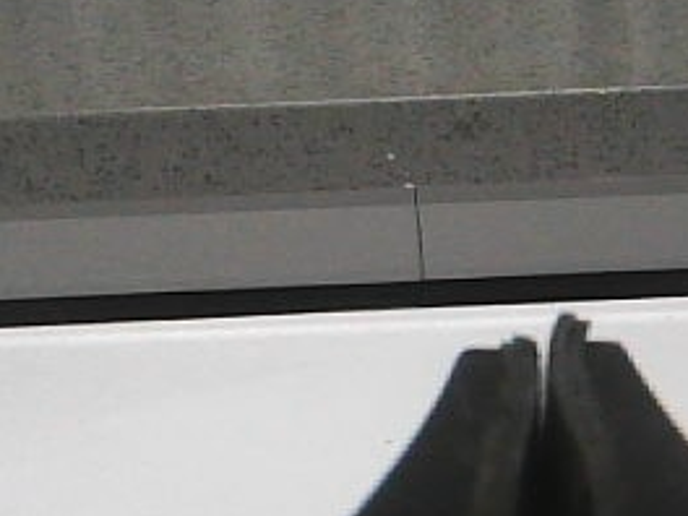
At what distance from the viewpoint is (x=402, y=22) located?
613mm

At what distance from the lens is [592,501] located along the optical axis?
89 millimetres

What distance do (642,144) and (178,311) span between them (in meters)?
0.220

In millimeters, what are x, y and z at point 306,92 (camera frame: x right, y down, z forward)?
(-16, -68, 531)

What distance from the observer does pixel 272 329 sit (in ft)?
1.832

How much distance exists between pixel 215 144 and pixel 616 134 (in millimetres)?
163

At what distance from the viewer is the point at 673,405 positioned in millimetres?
466

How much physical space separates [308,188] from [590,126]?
12.0 cm

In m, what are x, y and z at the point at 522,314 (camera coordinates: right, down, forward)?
(0.075, 0.024, 0.540)

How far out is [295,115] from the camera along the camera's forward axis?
0.521 metres

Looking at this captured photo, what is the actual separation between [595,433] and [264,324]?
467mm

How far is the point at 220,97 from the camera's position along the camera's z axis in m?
0.535

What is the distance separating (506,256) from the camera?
552 millimetres

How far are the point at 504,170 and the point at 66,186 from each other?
7.13 inches

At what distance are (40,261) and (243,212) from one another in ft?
0.307

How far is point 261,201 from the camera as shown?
1.811ft

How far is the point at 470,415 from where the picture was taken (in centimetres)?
10.8

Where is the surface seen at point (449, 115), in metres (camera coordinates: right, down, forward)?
(0.042, -0.057, 0.511)
